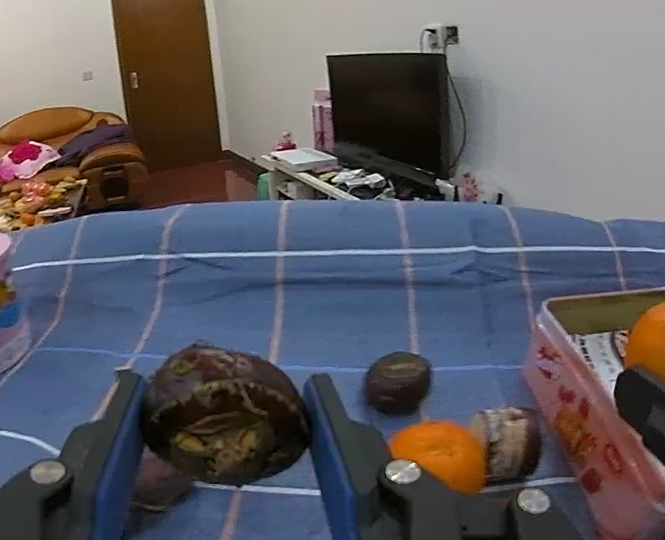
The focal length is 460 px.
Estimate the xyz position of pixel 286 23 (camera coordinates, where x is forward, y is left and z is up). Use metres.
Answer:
(2.616, 0.221, 1.587)

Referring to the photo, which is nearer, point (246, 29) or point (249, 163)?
point (246, 29)

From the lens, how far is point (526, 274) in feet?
1.021

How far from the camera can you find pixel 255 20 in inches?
119.81

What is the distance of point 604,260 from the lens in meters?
0.311

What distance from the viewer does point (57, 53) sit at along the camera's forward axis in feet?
10.429

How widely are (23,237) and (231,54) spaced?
3880mm

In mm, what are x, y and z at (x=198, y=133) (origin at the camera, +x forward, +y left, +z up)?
(4185, 1277, 1364)

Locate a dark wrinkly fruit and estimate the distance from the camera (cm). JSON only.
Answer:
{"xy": [226, 414], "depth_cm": 9.3}

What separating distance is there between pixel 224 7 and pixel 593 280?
162.16 inches

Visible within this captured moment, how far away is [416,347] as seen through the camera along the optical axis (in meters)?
0.287

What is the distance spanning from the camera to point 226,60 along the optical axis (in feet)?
12.667

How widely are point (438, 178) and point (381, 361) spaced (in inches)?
56.16

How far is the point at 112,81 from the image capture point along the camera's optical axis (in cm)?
354.3

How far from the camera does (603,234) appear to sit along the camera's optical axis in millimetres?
322

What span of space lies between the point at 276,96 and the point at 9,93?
246.5cm

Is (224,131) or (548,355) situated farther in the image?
(224,131)

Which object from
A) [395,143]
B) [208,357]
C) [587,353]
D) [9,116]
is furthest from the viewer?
[9,116]
